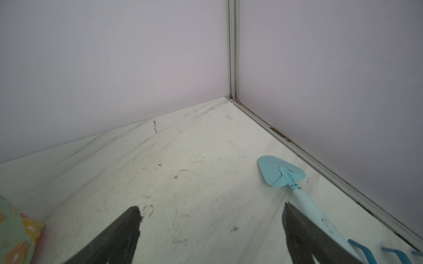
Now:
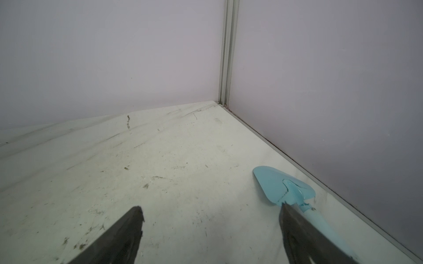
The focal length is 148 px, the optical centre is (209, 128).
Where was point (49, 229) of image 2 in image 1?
[120, 208]
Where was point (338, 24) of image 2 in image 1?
[326, 26]
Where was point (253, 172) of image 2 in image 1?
[257, 161]
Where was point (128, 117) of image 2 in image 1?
[154, 122]
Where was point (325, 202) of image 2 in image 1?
[316, 182]
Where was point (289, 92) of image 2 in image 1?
[290, 86]
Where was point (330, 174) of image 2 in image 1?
[329, 158]
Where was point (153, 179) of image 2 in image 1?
[180, 172]
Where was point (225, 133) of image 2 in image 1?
[235, 129]
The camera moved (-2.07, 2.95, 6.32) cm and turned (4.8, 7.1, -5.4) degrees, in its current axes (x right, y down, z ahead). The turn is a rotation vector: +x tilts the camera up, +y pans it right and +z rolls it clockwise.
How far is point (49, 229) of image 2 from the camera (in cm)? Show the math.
In image 1: (120, 208)
Lens distortion: small, but non-square pixels can throw off triangulation
Depth ≈ 16.7 cm
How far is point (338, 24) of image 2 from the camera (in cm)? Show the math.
In image 1: (326, 26)
Lens distortion: small, but non-square pixels can throw off triangulation
Depth ≈ 24.2 cm
